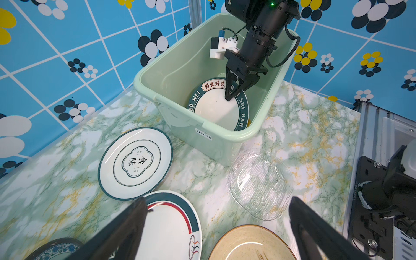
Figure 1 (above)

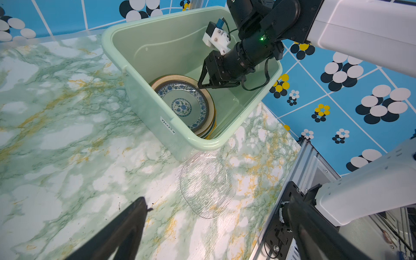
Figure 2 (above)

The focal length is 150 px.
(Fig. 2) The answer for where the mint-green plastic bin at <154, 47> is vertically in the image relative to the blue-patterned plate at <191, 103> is up.
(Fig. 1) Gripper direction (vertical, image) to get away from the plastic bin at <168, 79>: down.
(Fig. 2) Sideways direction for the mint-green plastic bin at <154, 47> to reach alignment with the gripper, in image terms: right.
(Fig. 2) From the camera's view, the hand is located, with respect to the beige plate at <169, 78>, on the right.
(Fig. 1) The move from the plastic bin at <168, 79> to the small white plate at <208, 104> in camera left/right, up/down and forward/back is 10 centimeters to the right, 5 centimeters down and 4 centimeters forward.
